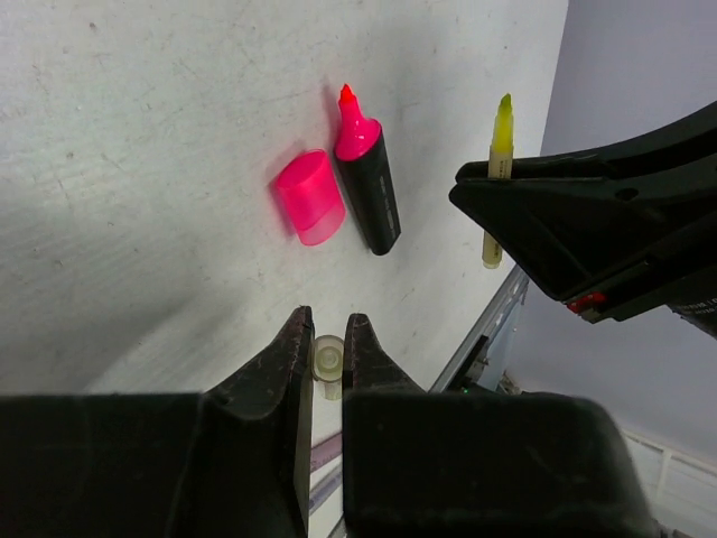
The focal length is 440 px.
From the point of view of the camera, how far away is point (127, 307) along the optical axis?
0.438 ft

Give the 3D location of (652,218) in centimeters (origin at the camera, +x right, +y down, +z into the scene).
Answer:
(12.5, -2.3, 18.0)

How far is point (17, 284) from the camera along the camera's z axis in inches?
4.19

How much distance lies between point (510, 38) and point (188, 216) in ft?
1.039

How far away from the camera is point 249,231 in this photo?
6.59 inches

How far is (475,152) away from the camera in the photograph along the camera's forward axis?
0.353m

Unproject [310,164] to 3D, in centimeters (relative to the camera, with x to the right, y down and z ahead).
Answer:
(-1.5, -4.2, 17.1)

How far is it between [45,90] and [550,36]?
0.476 m

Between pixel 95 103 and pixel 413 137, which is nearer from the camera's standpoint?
pixel 95 103

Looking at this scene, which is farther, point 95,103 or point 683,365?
point 683,365

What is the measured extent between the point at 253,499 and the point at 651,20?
617mm

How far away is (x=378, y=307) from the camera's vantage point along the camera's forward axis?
28.5 cm

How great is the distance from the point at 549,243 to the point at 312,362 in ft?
0.535

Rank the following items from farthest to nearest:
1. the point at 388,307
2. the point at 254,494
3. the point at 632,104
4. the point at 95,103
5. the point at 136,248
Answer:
the point at 632,104 → the point at 388,307 → the point at 136,248 → the point at 95,103 → the point at 254,494

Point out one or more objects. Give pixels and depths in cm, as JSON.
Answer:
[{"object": "black-barrelled highlighter", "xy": [372, 191], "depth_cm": 20.7}, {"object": "glossy pink cap", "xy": [309, 197], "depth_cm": 17.1}, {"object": "small pale round cap", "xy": [328, 361], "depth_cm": 13.2}]

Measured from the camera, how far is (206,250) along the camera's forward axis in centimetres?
15.3

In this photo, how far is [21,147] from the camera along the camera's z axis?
0.099 metres

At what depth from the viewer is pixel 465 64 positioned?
0.287m
